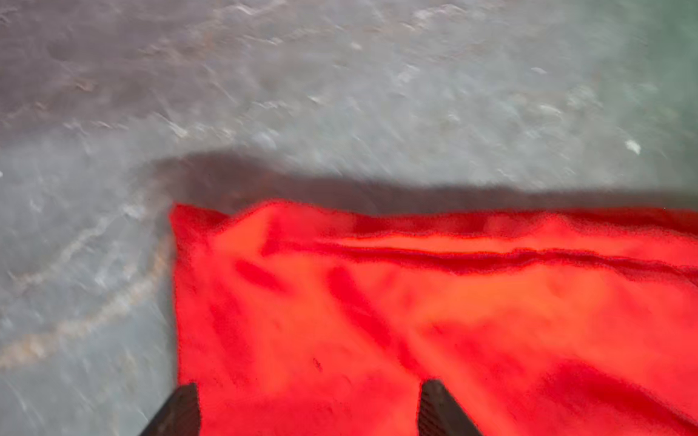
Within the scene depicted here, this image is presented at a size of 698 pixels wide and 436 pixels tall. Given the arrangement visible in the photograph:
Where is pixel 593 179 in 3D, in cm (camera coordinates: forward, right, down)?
(32.5, 18.0, -2.9)

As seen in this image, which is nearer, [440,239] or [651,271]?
[440,239]

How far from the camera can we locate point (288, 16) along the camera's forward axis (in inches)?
9.65

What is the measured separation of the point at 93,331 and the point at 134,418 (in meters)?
0.048

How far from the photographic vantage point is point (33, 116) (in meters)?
0.197

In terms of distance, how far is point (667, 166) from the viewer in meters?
0.351

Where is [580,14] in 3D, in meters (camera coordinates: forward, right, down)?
(0.325, 0.179, -0.150)

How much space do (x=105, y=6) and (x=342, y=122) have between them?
151 mm

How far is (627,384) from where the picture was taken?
0.307 metres

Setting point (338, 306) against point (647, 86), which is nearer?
point (338, 306)

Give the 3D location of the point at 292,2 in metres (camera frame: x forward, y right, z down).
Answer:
(0.246, -0.037, -0.128)

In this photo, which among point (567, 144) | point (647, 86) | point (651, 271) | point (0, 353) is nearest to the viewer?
point (0, 353)

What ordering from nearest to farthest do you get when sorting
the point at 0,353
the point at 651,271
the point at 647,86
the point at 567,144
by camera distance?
the point at 0,353
the point at 651,271
the point at 567,144
the point at 647,86

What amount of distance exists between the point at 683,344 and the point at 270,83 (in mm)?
327

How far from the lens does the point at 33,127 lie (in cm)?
19.7

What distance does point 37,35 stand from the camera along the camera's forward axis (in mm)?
197

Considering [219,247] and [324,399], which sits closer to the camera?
[219,247]

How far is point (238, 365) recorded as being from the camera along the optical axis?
0.227 m

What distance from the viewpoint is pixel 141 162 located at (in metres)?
0.216

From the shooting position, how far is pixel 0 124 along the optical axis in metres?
0.192

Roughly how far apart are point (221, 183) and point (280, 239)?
0.051 metres

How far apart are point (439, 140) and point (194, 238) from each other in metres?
0.170

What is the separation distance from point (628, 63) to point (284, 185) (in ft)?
0.968
